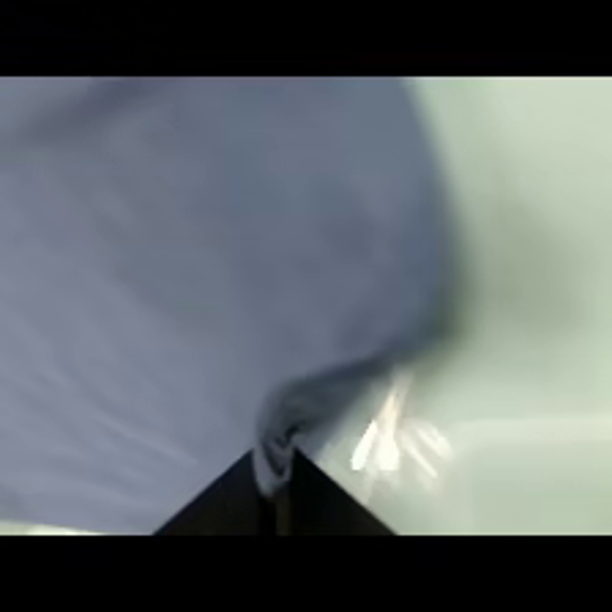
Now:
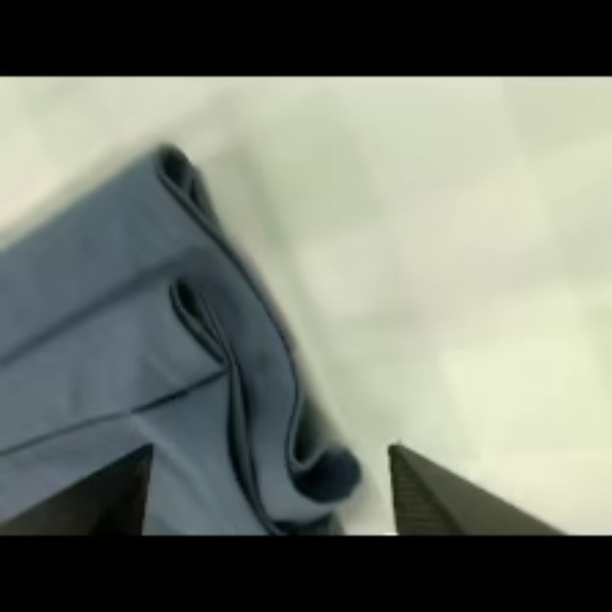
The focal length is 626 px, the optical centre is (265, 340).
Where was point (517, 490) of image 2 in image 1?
out of view
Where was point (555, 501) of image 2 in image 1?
out of view
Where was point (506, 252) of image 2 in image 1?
out of view
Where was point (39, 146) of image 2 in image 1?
out of view
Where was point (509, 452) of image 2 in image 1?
out of view
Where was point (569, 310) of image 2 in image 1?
out of view
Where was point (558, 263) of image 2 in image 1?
out of view
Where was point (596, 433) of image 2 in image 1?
out of view
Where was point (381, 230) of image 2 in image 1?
out of view
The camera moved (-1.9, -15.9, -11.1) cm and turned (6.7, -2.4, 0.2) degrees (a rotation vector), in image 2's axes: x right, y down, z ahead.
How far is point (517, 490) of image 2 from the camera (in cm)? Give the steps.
Match in image 1: out of view, so can't triangulate
Depth: about 23.0 cm
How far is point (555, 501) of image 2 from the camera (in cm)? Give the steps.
Match in image 1: out of view, so can't triangulate
Depth: about 22.4 cm
